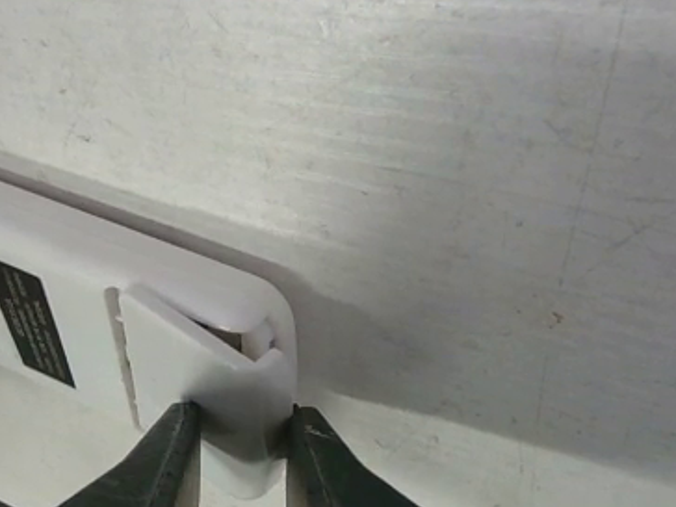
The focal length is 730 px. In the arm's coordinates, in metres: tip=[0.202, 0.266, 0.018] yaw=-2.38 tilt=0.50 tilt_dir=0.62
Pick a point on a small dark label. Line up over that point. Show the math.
Small dark label: at (19, 290)
Spot straight below the gripper: (241, 418)
Error right in the image ~ -0.053 m
Error up in the image ~ 0.014 m
Image right, in the arm's axes = (cos(yaw), sin(yaw)) = (cos(-2.38), sin(-2.38)) = (-0.724, -0.690)
Image up, in the arm's axes = (-sin(yaw), cos(yaw)) = (0.690, -0.724)
Move = error right * image right + error up * image up = -0.053 * (-0.724, -0.690) + 0.014 * (0.690, -0.724) = (0.048, 0.026) m
Goal = tip + move = (0.202, 0.266) + (0.048, 0.026) = (0.250, 0.292) m
Distance to move = sqrt(0.048**2 + 0.026**2) = 0.055 m
Lined up to begin with (within 0.02 m)? 0.055 >= 0.02, so no
